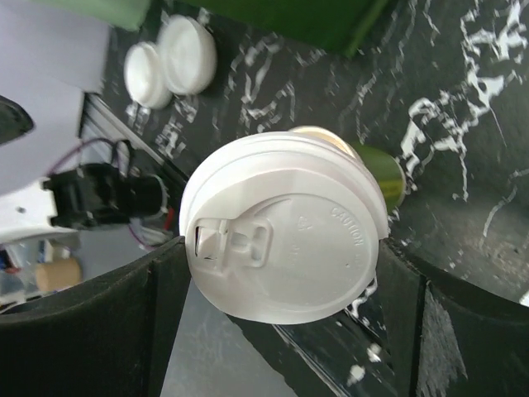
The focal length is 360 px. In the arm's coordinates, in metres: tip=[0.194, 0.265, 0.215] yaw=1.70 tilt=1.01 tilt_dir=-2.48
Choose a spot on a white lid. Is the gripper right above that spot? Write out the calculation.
White lid: pixel (284, 221)
Going straight down, the gripper lands at: (282, 244)
Gap right in the picture ≈ 0.009 m
Gap up in the picture ≈ 0.011 m
Picture right, in the arm's axes = (cos(yaw), sin(yaw)) = (cos(1.70), sin(1.70)) = (-0.129, 0.992)
Picture up, in the arm's axes = (-sin(yaw), cos(yaw)) = (-0.992, -0.129)
Move = gap right · picture right + gap up · picture up = 0.009 · (-0.129, 0.992) + 0.011 · (-0.992, -0.129) = (-0.012, 0.008) m
Target = tip + move = (0.194, 0.265) + (-0.012, 0.008) = (0.182, 0.273) m
Length of the move = √((-0.012)² + 0.008²) = 0.014 m
Lined up (within 0.02 m)? 0.014 < 0.02, so yes
